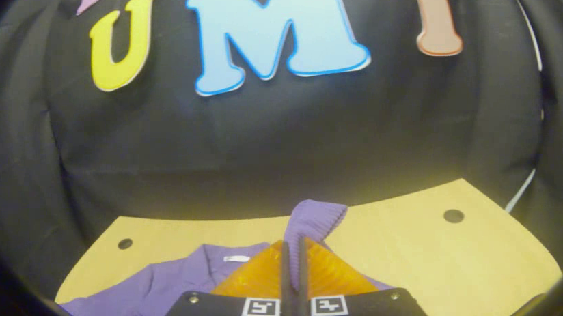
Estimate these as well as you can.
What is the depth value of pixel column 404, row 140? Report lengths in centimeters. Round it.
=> 44
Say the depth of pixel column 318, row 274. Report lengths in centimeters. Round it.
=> 10
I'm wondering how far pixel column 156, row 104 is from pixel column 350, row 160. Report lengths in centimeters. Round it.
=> 48
